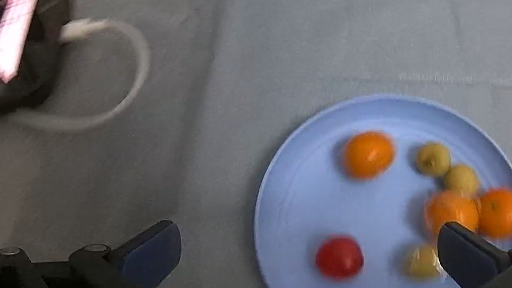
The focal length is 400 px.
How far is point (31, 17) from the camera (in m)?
0.157
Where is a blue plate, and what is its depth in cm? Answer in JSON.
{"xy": [310, 202], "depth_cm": 27.3}
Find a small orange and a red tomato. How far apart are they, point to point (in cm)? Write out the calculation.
Small orange: at (369, 154), depth ≈ 26.7 cm
Red tomato: at (339, 257), depth ≈ 23.8 cm
Difference across the image ≈ 6.7 cm
Depth difference = 26.7 − 23.8 = 2.9 cm
Total distance = √(difference across the image² + depth difference²) = √(6.7² + 2.9²) = 7.3 cm
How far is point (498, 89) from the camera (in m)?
0.331
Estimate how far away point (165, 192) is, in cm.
23.7
